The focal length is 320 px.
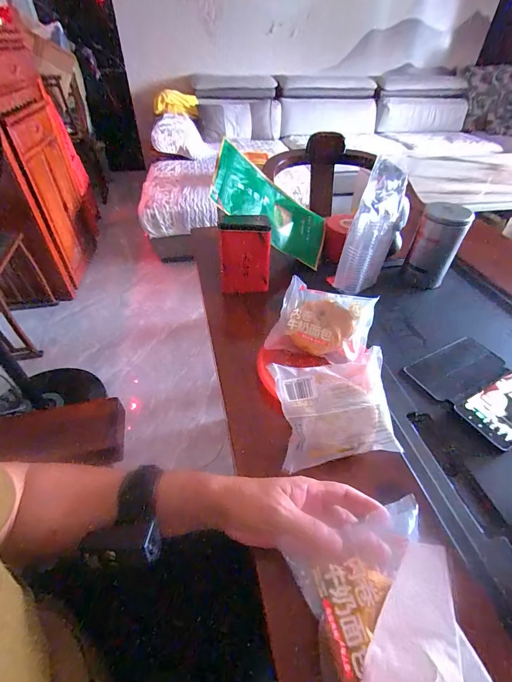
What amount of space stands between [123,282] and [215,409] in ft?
3.736

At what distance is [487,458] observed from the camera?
0.402m

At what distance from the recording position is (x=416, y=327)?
0.580 meters

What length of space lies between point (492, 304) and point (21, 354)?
1659 millimetres

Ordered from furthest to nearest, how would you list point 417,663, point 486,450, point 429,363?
1. point 429,363
2. point 486,450
3. point 417,663

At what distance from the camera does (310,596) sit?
268mm

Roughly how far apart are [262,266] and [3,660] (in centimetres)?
53.7

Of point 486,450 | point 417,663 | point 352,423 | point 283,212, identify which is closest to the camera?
point 417,663

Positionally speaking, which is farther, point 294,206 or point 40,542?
point 294,206

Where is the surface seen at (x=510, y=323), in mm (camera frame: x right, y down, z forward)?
(472, -32, 589)

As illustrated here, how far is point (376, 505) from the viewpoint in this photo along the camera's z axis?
0.295 meters

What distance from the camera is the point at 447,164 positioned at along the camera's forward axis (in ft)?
6.745

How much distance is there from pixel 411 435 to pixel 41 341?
1683mm

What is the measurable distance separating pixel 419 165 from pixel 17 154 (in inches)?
87.22

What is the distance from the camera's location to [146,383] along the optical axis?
1371 millimetres

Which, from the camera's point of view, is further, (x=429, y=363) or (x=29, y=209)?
(x=29, y=209)

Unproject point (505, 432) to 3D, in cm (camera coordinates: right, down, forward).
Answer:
(32.9, 12.1, 42.0)

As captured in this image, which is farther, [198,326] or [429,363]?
[198,326]

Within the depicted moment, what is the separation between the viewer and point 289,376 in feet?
1.206

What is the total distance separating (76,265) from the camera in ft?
6.186

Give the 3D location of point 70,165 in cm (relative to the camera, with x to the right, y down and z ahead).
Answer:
(-120.3, -114.3, 206.5)

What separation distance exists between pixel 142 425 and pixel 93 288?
107.6cm

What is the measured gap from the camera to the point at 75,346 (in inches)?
61.14
